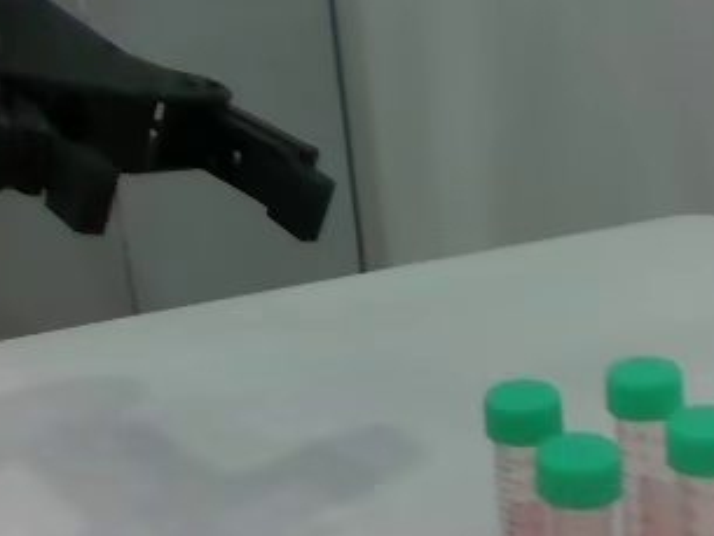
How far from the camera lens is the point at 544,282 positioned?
81.7 cm

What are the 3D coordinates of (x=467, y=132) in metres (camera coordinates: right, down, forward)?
(0.126, -0.156, 1.618)

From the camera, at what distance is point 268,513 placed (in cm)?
57.6

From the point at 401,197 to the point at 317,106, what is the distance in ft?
0.62

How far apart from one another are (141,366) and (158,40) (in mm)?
1156

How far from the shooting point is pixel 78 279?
2.01 meters

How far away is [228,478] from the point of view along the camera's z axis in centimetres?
60.9

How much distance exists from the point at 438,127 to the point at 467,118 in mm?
81

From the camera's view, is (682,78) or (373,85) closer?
(682,78)

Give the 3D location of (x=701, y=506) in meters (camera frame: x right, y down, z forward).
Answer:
(0.081, 0.056, 0.335)

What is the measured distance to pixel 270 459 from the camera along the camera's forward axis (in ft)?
2.04

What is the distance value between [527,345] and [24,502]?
0.864ft

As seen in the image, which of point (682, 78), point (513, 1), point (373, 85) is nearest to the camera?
point (682, 78)

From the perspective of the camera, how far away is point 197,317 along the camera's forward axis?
80.3 centimetres

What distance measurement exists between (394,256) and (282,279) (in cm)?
18.0

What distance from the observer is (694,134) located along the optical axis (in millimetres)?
1200

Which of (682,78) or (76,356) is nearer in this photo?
(76,356)

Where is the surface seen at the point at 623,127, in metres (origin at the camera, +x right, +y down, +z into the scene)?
(0.247, -0.130, 1.302)

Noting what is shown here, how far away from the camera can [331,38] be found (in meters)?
1.90

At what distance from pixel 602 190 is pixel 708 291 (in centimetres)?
59.2

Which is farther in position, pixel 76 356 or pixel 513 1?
pixel 513 1

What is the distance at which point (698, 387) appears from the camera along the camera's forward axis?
2.165ft

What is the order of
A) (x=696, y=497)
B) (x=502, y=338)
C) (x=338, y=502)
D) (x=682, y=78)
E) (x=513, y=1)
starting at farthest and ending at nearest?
(x=513, y=1) > (x=682, y=78) > (x=502, y=338) > (x=338, y=502) > (x=696, y=497)
